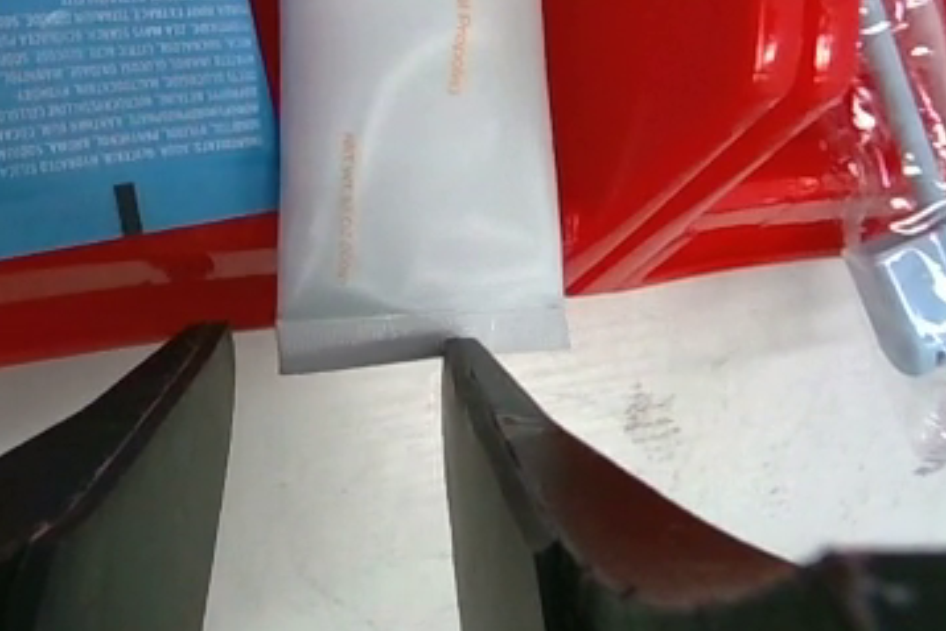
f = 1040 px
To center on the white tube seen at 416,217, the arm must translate right.
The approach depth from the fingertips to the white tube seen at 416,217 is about 1.0 cm.
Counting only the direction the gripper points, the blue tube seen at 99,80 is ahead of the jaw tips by 1.2 cm.
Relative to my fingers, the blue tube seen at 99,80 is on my left.
